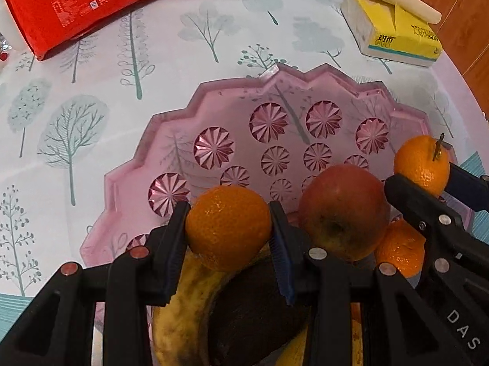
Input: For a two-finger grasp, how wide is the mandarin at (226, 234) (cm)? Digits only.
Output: 3.4
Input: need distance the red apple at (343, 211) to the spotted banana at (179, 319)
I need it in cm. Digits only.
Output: 11.1
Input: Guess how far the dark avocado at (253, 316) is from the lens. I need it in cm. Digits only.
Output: 10.7
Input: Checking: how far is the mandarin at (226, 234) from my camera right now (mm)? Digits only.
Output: 88
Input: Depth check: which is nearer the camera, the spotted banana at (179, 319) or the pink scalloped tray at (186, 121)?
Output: spotted banana
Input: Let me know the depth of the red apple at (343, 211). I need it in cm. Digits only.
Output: 12.6
